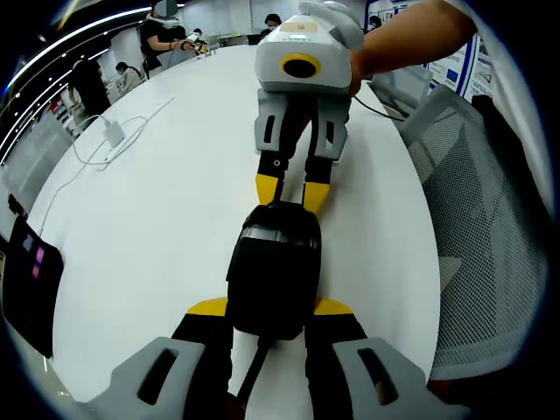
In this picture, how far from the camera is the surface at <258, 92>?
=> 149 mm.
The surface at <387, 186> is how far from the camera?
=> 215 mm.
Work out how far the surface at <326, 139> is from the surface at <227, 96>.
=> 346 mm.
